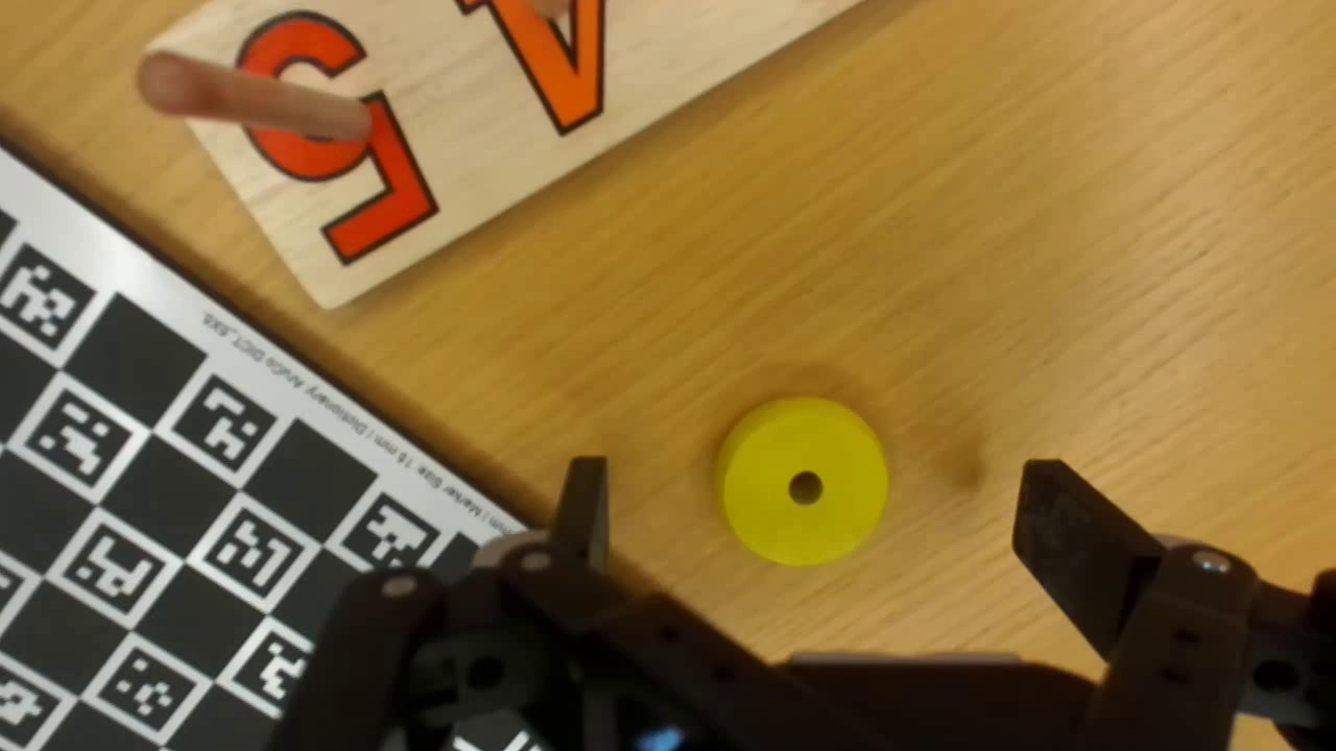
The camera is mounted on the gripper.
Measured from the camera, the closer of the wooden number strip and the peg is the peg.
Along the camera's viewing axis, the table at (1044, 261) is 15.6 cm out.
The estimated width of the yellow disc is 3.6 cm.
The camera sees the yellow disc at a depth of 16.4 cm.
